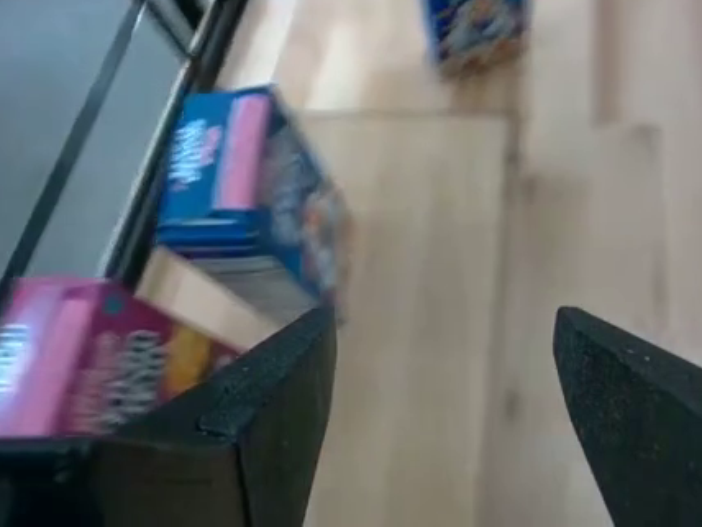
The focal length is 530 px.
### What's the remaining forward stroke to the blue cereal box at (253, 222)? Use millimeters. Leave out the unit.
94

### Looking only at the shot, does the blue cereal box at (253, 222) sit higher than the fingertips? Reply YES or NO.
YES.

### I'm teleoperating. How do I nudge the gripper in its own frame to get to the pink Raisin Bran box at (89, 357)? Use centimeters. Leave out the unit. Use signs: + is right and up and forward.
[-12.5, -5.4, 7.2]

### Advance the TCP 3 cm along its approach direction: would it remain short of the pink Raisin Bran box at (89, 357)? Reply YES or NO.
YES.

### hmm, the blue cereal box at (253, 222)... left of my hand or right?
left

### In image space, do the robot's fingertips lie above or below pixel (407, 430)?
Above.

